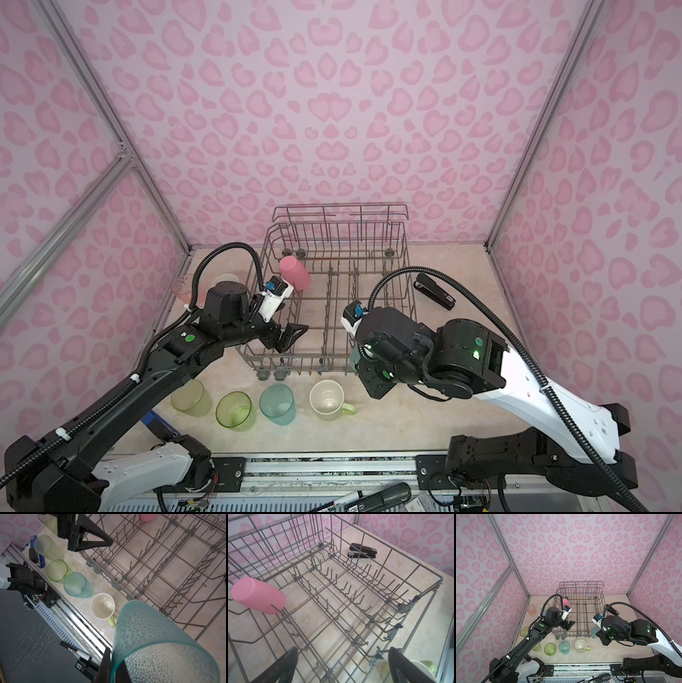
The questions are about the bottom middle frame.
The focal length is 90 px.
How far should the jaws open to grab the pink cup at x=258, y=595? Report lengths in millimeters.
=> I'd say 71 mm.
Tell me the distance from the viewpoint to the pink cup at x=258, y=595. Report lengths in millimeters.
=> Depth: 225 mm.
